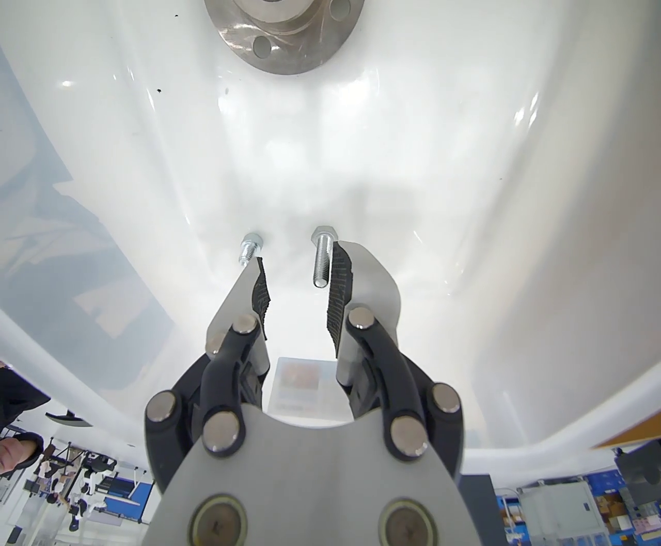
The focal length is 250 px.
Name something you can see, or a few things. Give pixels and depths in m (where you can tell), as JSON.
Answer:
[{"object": "long bolt", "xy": [320, 255]}, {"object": "metal flange", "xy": [282, 31], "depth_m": 0.076}, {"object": "short bolt", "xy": [249, 249], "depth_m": 0.146}, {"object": "white tray", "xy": [465, 181], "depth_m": 0.120}]

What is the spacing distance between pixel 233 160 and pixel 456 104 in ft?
0.347

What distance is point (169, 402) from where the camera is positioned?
0.067 m

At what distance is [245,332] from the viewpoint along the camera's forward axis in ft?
0.273

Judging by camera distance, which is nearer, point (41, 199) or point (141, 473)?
point (41, 199)

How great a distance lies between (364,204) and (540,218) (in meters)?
0.101

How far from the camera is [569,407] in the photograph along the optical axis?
84 mm

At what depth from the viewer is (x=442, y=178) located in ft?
0.395

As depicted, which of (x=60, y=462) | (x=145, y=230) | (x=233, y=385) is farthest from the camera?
(x=60, y=462)

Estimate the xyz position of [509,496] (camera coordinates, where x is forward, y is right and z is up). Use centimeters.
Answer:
(427.9, 376.4, -449.3)

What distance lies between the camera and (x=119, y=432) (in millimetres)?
107

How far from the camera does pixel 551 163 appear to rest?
11.1 centimetres

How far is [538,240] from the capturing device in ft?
0.452

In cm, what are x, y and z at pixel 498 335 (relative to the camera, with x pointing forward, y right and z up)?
(18.8, 14.3, -5.6)

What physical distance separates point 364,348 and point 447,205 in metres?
0.095

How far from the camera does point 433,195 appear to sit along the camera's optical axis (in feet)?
0.415

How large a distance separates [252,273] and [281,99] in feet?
0.253

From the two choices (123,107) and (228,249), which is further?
(228,249)
